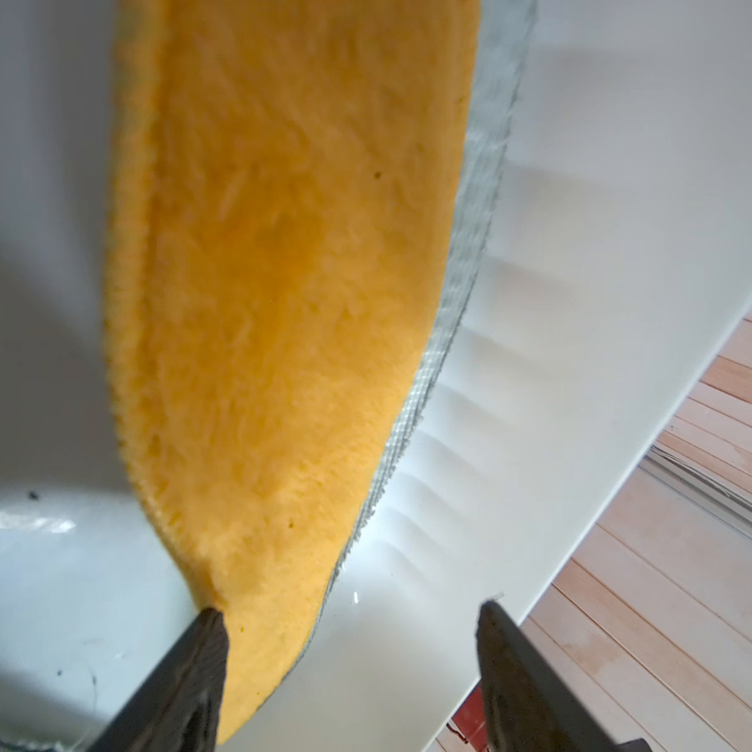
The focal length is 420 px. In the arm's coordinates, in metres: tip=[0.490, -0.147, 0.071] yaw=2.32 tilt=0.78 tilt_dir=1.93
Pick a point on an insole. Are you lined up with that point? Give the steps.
Insole: pixel (232, 447)
Going straight down, the gripper lands at: (291, 546)
Error right in the image ≈ -0.007 m
Error up in the image ≈ 0.042 m
Image right, in the arm's axes = (cos(yaw), sin(yaw)) = (cos(2.32), sin(2.32)) = (-0.681, 0.732)
Image up, in the arm's axes = (-sin(yaw), cos(yaw)) = (-0.732, -0.681)
Move = error right × image right + error up × image up = -0.007 × (-0.681, 0.732) + 0.042 × (-0.732, -0.681) = (-0.026, -0.034) m
Target = tip + move = (0.490, -0.147) + (-0.026, -0.034) = (0.464, -0.181) m
Length of the move = √((-0.026)² + (-0.034)²) = 0.043 m
Lined up (within 0.02 m)? 0.043 ≥ 0.02, so no
